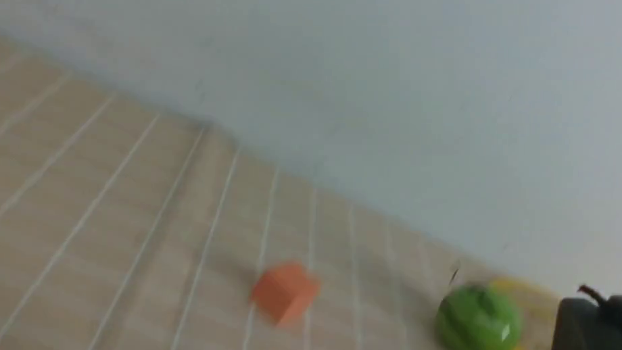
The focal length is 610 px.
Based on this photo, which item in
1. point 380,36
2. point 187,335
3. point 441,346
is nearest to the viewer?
point 187,335

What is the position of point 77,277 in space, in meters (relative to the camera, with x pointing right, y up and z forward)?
(-0.149, -0.066, 0.406)

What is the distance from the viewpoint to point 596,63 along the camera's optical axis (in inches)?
24.47

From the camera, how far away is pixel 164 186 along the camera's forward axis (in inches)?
20.85

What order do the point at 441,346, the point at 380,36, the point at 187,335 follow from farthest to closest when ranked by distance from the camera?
1. the point at 380,36
2. the point at 441,346
3. the point at 187,335

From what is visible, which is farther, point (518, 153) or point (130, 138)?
point (518, 153)

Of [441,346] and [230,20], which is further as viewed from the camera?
[230,20]

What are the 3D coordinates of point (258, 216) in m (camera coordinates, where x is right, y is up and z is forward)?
(-0.048, -0.038, 0.565)

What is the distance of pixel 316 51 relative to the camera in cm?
65.2

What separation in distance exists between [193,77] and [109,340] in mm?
365

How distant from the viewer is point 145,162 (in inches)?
21.45

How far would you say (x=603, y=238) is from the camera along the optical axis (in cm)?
73.3

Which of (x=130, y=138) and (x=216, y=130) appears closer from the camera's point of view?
(x=130, y=138)

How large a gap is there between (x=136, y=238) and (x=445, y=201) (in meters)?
0.393

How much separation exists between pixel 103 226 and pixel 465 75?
39.6cm

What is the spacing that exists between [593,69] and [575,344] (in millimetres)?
602

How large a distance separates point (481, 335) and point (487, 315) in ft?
0.056

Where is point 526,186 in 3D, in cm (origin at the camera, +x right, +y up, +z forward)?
(25.5, -1.3, 70.6)

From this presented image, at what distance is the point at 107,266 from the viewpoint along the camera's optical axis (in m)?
0.426

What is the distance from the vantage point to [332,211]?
2.117 feet

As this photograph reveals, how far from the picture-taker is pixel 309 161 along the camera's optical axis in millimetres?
716

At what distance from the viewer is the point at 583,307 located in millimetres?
105

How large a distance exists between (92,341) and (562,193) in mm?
548
